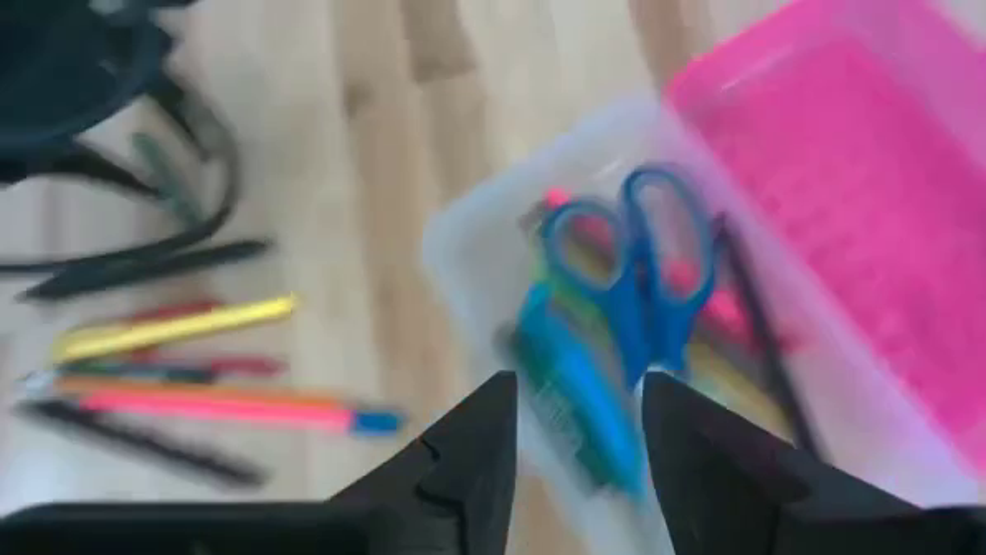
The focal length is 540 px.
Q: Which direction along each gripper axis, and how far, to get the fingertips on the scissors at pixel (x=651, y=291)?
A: Right: 0.042 metres, down: 0.023 metres, forward: 0.126 metres.
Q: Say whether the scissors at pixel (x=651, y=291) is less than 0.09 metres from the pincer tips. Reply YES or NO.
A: NO.
